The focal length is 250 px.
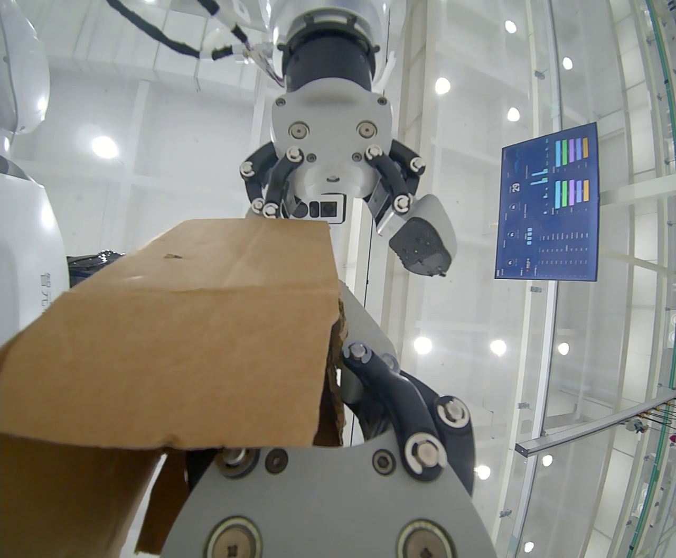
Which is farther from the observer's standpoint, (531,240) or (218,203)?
(218,203)

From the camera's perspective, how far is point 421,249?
157 mm

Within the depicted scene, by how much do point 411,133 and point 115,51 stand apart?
5903mm

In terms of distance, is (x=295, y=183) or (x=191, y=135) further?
(x=191, y=135)

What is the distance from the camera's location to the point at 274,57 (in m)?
0.152

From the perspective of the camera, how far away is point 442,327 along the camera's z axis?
4.627 m

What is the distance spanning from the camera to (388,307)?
5.097m

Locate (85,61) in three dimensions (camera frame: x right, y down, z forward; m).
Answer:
(-4.525, -4.167, 4.106)

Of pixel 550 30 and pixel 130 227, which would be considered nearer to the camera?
pixel 550 30

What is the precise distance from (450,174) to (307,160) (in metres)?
5.410

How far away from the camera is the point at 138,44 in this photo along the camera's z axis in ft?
14.253

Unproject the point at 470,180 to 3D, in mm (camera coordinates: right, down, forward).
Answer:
(2584, -1912, 4513)

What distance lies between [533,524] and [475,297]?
3.883 m

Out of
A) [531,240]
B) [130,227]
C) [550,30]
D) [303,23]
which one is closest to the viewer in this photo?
[303,23]

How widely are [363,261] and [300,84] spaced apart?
491.4 cm

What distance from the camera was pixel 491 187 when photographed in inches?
169.74

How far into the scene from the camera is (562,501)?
353.0 centimetres

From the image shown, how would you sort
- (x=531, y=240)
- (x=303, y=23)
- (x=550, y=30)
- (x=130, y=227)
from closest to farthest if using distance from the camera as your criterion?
(x=303, y=23), (x=531, y=240), (x=550, y=30), (x=130, y=227)

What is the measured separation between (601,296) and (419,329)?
2.777 metres

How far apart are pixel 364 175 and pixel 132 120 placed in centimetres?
696.3

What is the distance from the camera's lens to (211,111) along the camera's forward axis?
202.52 inches

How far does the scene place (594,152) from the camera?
2097 mm

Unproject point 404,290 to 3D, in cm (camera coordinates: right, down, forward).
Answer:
(146.6, 9.8, 489.4)
